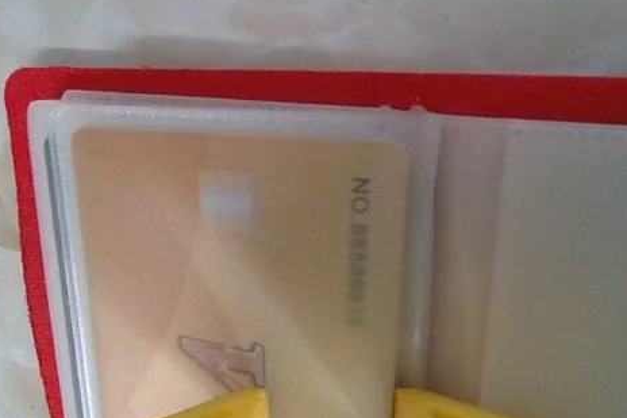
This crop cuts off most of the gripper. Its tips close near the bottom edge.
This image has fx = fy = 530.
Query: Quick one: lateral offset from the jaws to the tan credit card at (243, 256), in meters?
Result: left: 0.014 meters
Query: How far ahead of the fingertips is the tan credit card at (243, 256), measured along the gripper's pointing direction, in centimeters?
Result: 0.6 centimeters
